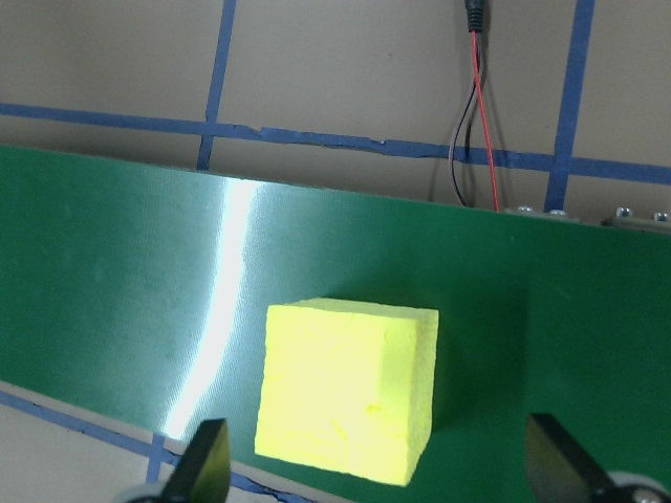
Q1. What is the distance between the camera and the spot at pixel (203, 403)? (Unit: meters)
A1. The distance from the camera to the spot at pixel (203, 403) is 0.263 m.

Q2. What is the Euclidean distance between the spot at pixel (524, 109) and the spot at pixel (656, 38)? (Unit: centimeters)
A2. Going straight from the spot at pixel (524, 109) to the spot at pixel (656, 38) covers 7.5 cm.

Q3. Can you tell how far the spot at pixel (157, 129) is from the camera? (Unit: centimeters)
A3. The spot at pixel (157, 129) lies at roughly 36.9 cm from the camera.

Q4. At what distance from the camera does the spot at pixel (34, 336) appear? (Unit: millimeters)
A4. In camera coordinates, the spot at pixel (34, 336) has a depth of 303 mm.

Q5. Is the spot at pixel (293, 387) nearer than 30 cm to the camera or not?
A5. yes

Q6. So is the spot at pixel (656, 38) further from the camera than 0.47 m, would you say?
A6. no

